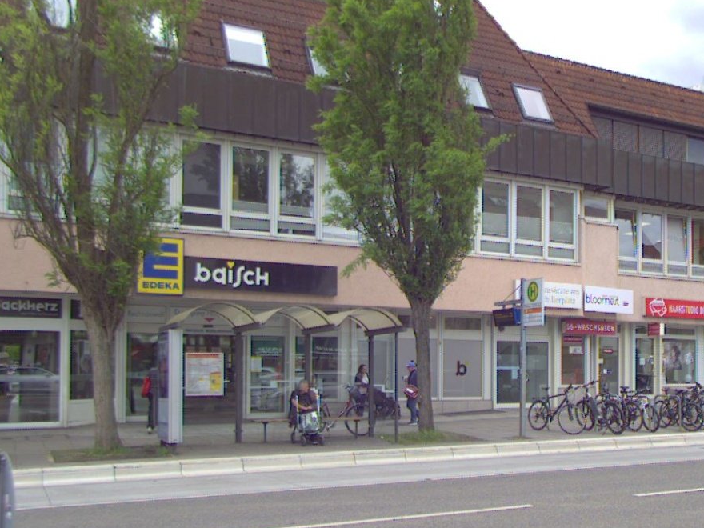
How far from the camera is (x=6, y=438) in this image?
1649 cm

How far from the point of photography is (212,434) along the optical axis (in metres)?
16.9

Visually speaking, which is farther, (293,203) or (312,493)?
(293,203)

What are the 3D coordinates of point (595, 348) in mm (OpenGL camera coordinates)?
(9198, -3012, -28859)

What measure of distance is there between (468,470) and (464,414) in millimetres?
10352

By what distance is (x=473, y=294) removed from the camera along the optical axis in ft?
76.1

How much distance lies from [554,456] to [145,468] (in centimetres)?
668

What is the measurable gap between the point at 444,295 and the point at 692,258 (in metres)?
11.7

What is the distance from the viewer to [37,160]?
14.0m

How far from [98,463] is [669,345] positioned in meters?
22.8

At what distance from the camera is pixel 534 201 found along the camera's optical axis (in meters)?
26.9

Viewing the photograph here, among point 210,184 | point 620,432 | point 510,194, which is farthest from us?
point 510,194

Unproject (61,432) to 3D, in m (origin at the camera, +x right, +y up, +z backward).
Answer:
(-6.27, -3.54, -17.55)

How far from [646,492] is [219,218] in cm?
1431

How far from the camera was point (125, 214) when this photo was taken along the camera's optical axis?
48.9 ft

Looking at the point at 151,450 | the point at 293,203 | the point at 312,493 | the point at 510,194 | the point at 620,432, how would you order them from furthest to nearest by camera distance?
the point at 293,203 > the point at 510,194 > the point at 620,432 > the point at 151,450 > the point at 312,493

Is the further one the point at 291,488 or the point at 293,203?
the point at 293,203

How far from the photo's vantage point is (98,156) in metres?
16.1

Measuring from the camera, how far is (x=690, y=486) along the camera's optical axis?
8.77 meters

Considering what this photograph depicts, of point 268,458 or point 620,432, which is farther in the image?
point 620,432

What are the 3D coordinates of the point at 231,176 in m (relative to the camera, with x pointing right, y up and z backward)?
(-3.16, 2.20, -21.87)

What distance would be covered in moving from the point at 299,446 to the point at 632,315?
657 inches

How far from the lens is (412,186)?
15119mm
